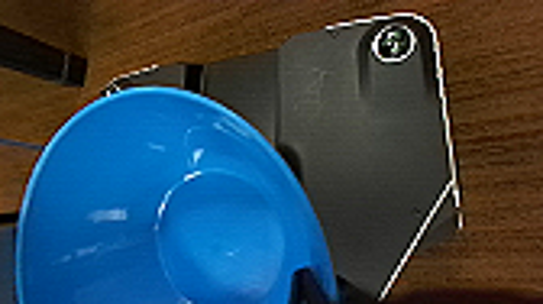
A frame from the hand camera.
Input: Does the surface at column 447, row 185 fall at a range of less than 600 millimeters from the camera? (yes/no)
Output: Yes.
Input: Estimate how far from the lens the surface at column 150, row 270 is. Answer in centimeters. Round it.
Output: 18 centimeters.
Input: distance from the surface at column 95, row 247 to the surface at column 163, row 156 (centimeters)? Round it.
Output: 6 centimeters.
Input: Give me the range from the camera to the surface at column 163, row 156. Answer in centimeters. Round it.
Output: 17 centimeters.
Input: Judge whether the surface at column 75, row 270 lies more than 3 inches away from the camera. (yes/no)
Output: Yes.
